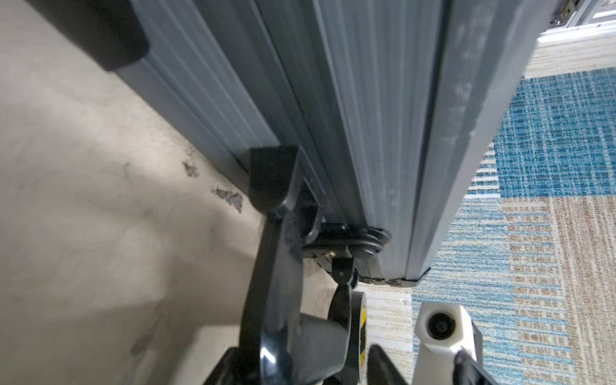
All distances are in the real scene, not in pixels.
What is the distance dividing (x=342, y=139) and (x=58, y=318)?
7.7 cm

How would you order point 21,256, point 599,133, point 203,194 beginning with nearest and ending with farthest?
point 21,256 → point 203,194 → point 599,133

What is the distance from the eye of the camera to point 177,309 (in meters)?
0.092

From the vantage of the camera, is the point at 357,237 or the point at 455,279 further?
the point at 455,279

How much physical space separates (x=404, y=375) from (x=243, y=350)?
17.63 inches

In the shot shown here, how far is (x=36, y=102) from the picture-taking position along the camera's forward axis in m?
0.057

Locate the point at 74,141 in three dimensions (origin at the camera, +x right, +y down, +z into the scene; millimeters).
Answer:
(-55, -11, 64)

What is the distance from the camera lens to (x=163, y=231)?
3.49 inches

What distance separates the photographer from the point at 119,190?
7.4 cm

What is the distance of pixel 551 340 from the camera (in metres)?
0.371

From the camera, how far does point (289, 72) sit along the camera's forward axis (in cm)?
5.7

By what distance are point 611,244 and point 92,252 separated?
0.584m

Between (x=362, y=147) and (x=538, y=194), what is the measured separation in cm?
50.9

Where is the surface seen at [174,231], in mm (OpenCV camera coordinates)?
(-46, 13, 93)

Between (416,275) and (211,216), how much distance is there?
16.1 centimetres

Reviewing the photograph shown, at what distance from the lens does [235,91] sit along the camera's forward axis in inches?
2.51

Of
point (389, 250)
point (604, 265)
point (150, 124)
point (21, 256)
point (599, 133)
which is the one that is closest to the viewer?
point (21, 256)

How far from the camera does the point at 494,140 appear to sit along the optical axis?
0.487 meters

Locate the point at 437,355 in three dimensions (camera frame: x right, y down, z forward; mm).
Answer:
(97, 115, 198)

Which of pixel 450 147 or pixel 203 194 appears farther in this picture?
pixel 203 194

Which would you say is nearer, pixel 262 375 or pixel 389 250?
pixel 262 375

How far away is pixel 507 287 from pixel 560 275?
0.070 meters

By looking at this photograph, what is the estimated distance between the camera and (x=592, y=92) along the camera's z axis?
459mm
